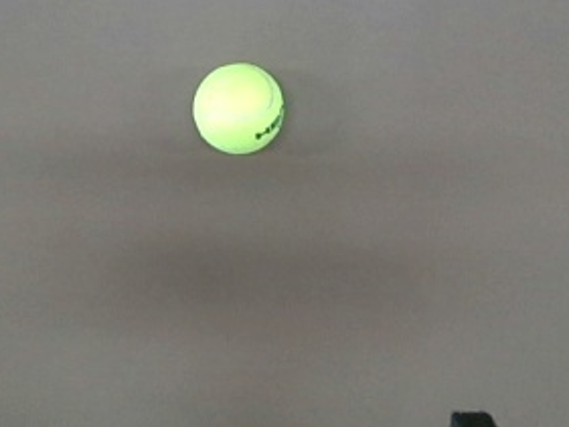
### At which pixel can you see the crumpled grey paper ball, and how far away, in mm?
Not in frame

### Find the depth of the tennis ball. Report lengths in mm. Number only.
543

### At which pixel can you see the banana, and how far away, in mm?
Not in view

